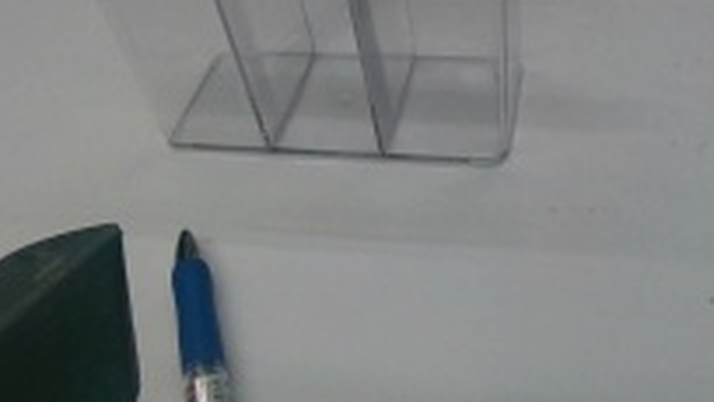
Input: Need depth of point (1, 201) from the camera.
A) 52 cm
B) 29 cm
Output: B)
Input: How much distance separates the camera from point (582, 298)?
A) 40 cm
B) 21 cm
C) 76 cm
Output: B)
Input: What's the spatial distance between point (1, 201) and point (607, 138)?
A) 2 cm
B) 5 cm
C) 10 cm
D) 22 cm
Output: D)
